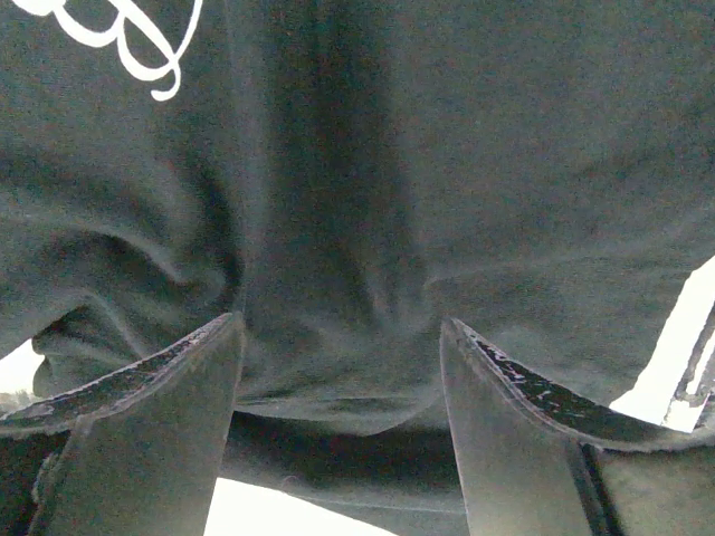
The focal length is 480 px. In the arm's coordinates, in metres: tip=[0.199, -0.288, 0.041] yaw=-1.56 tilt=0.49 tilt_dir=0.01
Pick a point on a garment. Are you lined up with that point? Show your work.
Garment: pixel (356, 168)
Going straight down, the gripper lands at: (343, 296)
Gap right in the picture ~ 0.004 m
Gap up in the picture ~ 0.045 m
Picture right, in the arm's axes = (cos(yaw), sin(yaw)) = (cos(-1.56), sin(-1.56)) = (0.011, -1.000)
Picture up, in the arm's axes = (-sin(yaw), cos(yaw)) = (1.000, 0.011)
Move = gap right * picture right + gap up * picture up = 0.004 * (0.011, -1.000) + 0.045 * (1.000, 0.011) = (0.045, -0.004) m
Goal = tip + move = (0.199, -0.288) + (0.045, -0.004) = (0.244, -0.292) m
Length of the move = sqrt(0.045**2 + (-0.004)**2) = 0.045 m
Lined up (within 0.02 m)? 0.045 >= 0.02, so no
